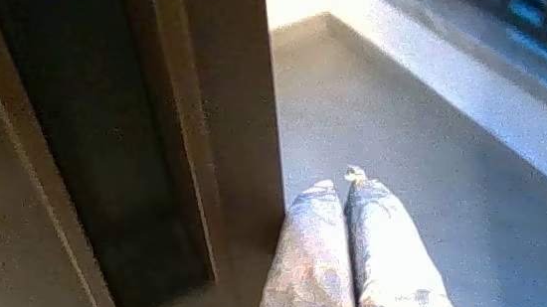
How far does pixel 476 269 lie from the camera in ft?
4.59

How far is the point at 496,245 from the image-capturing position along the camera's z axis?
4.742 ft

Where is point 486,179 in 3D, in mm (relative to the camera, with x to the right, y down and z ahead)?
(529, 67, 1604)

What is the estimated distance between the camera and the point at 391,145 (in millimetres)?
1712

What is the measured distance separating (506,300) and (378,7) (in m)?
0.93

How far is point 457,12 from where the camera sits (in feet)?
5.44

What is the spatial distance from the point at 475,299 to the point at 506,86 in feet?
1.72

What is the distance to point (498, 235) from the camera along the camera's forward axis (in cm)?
146.6

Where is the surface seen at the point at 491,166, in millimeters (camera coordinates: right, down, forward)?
(552, 36, 1639)

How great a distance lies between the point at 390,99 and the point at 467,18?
0.32 metres

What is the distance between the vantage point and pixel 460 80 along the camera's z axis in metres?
1.69

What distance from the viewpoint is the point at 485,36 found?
1.58 meters

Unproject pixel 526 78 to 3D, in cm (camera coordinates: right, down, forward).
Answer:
(56.8, -16.4, 147.7)

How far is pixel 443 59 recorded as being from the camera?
172.1 centimetres

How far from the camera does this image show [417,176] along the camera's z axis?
1.62 metres
